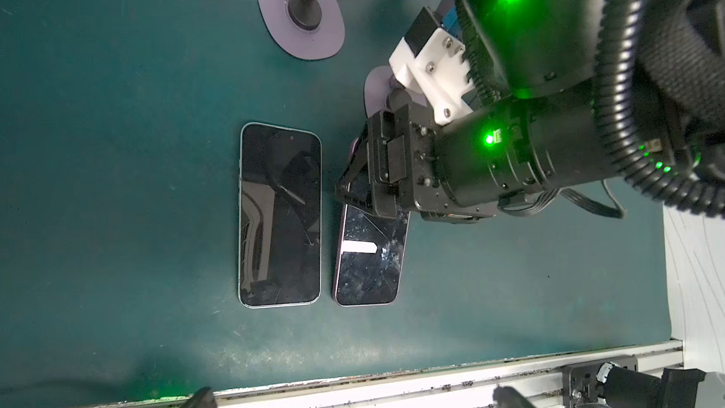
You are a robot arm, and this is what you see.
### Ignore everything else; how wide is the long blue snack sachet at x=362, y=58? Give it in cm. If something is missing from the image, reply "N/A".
N/A

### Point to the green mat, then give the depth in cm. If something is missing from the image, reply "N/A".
x=77, y=170, 20.3 centimetres

